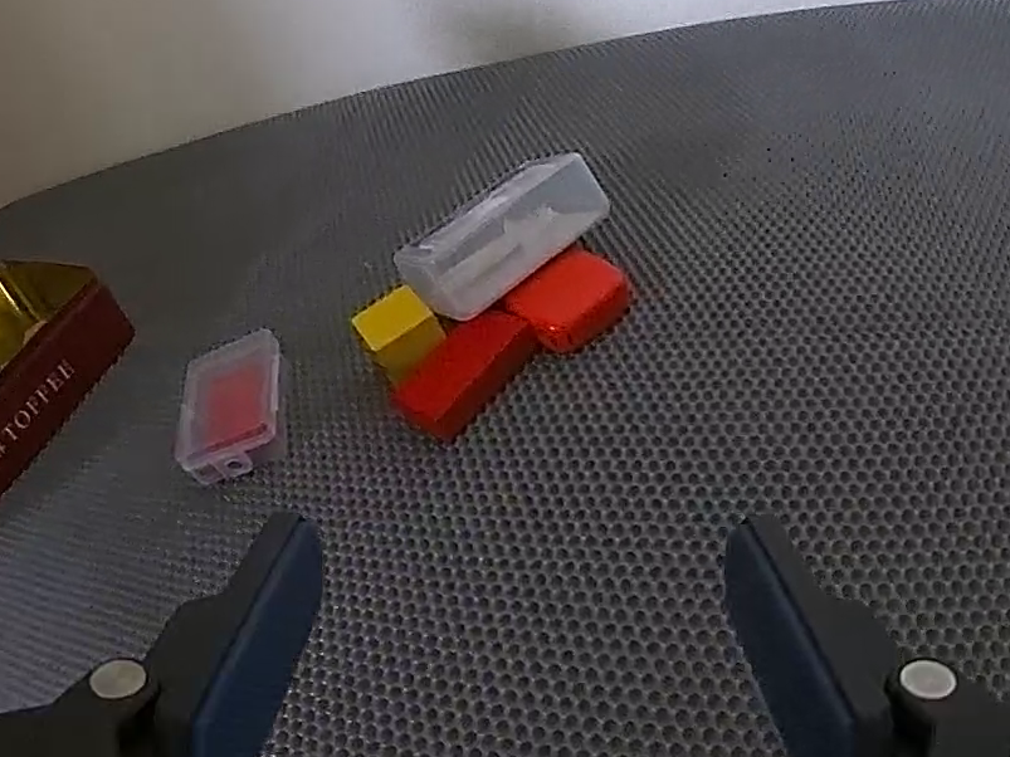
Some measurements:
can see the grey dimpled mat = 1
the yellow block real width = 33 millimeters
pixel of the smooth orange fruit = Not in this picture
